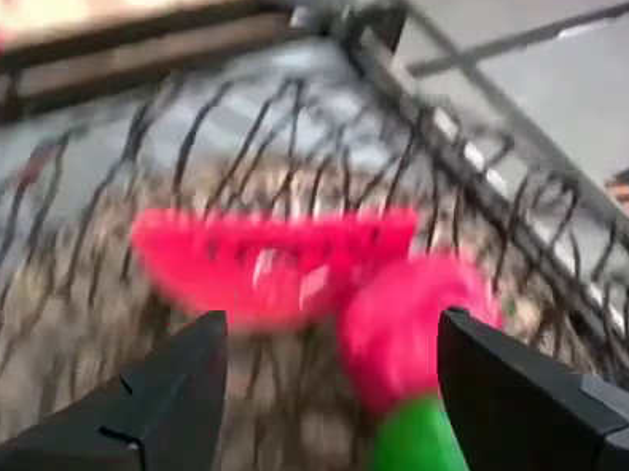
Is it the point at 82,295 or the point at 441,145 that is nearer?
the point at 82,295

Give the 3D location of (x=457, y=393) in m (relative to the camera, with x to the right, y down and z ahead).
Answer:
(0.026, 0.029, 0.095)

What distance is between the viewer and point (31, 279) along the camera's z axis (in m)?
0.28

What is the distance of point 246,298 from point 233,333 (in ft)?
0.14

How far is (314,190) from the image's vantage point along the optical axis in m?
0.34

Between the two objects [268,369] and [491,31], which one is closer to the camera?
[268,369]

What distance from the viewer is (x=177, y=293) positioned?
23.8cm

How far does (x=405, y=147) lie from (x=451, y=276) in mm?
162

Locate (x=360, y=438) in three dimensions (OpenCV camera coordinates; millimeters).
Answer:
(23, 103, 261)

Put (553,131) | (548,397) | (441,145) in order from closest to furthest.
(548,397) < (441,145) < (553,131)

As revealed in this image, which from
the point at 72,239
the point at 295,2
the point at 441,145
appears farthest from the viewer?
the point at 295,2

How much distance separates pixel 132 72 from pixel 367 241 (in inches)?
9.15

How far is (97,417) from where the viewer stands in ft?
0.20

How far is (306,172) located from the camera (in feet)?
1.14

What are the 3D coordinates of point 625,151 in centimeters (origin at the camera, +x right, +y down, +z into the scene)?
(99.4, -26.7, 169.3)

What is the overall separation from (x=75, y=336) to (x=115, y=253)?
50 millimetres

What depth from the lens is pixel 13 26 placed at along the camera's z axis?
1.212 ft

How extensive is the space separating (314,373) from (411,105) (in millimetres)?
223

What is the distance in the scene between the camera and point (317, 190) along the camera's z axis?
33.9 centimetres

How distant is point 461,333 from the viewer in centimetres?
9.2

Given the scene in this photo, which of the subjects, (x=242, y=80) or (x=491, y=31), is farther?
(x=491, y=31)

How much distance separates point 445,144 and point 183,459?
33.9 centimetres

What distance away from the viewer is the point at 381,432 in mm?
224
